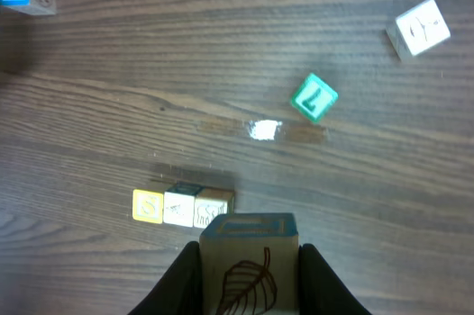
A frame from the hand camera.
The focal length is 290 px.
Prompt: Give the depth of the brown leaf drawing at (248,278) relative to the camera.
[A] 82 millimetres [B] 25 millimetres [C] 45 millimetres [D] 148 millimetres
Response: A

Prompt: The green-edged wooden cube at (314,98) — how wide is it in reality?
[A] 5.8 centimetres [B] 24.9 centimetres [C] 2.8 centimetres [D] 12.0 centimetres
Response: C

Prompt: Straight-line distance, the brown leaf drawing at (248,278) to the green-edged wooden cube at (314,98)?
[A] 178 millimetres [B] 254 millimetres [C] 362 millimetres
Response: A

